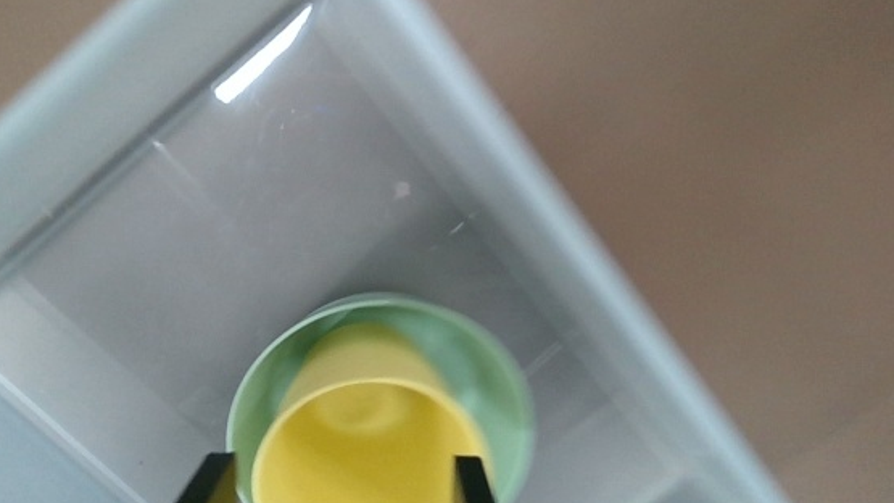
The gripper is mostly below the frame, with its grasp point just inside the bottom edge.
Left or right of the gripper: the bowl near (493, 368)?
[A] left [B] right
Answer: B
How far would my fingertips travel in a straight line to get to the cup near (355, 469)?
[A] 9.8 centimetres [B] 5.8 centimetres [C] 16.5 centimetres
Answer: A
would 6 centimetres of forward travel leave the gripper short of the bowl near (493, 368)
[A] Yes [B] No
Answer: A
